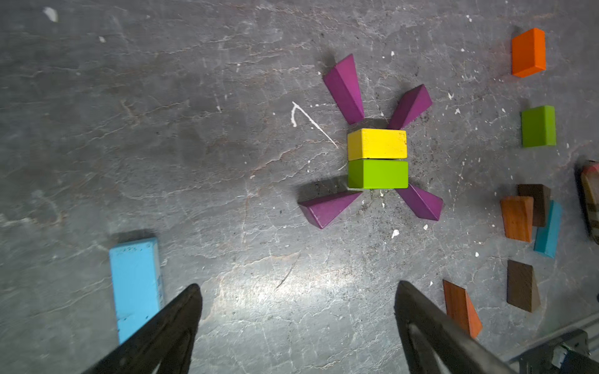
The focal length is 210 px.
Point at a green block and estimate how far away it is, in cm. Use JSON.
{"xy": [371, 173], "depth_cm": 21.8}
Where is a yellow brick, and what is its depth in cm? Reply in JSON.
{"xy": [371, 143], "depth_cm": 21.8}
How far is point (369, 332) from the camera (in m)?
0.245
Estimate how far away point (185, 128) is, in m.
0.188
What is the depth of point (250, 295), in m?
0.202
